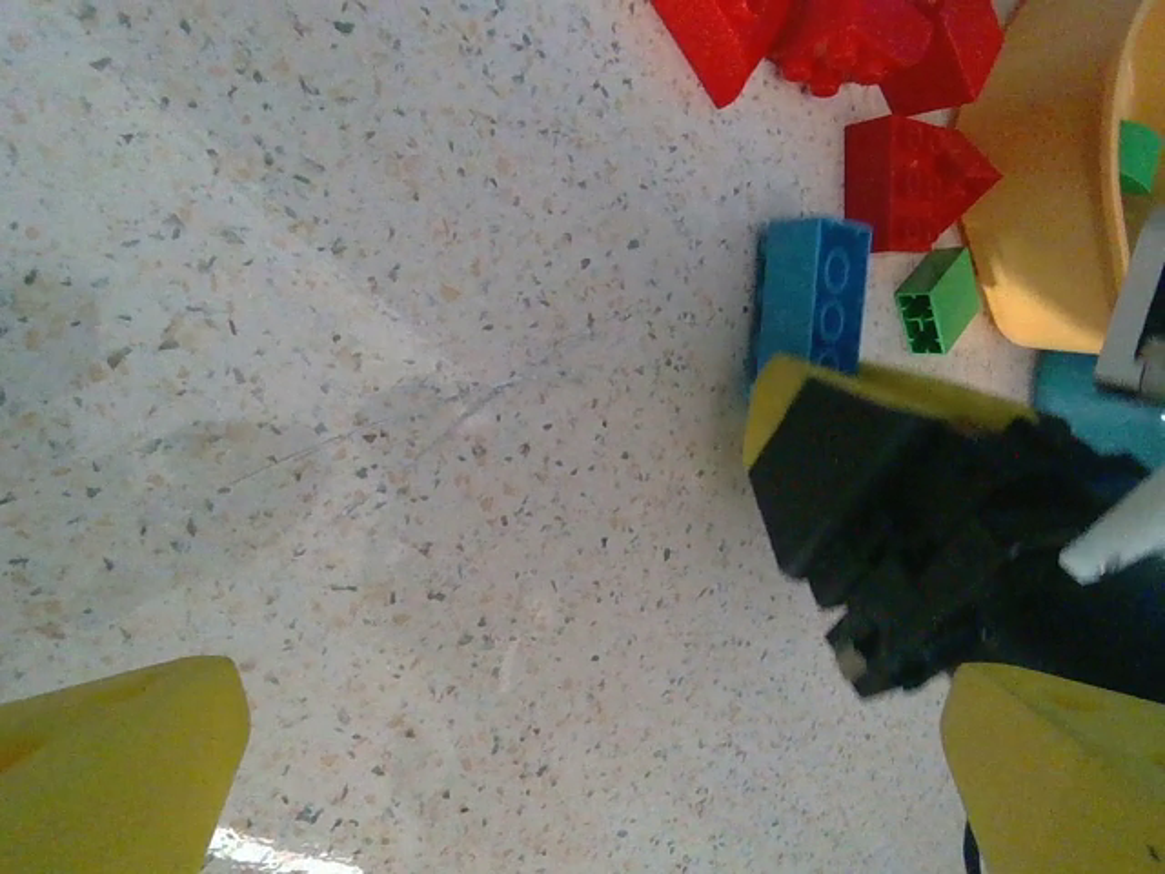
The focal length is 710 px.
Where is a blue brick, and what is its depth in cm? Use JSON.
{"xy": [814, 259], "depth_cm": 22.2}
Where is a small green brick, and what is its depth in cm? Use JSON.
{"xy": [936, 301], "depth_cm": 29.0}
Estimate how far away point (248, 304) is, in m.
0.14
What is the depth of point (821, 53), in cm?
22.1
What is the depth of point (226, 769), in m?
0.09
